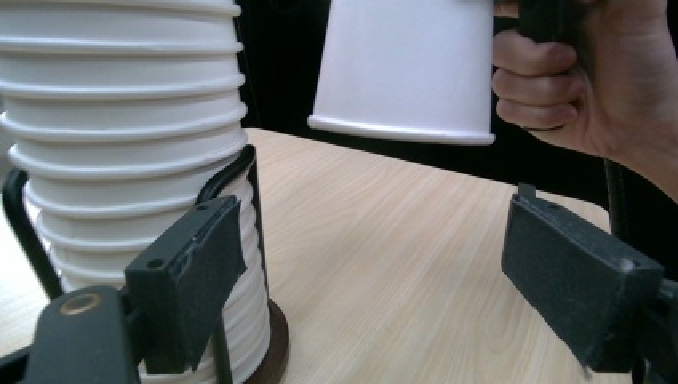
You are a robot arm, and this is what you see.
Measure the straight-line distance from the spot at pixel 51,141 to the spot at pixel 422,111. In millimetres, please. 127 mm
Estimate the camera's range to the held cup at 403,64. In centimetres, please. 13.2 cm
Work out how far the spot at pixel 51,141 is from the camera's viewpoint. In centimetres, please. 11.0 cm
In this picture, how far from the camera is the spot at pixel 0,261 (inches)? 11.4 in
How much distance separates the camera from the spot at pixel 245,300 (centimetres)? 17.2 cm
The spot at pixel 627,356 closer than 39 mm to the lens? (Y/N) N
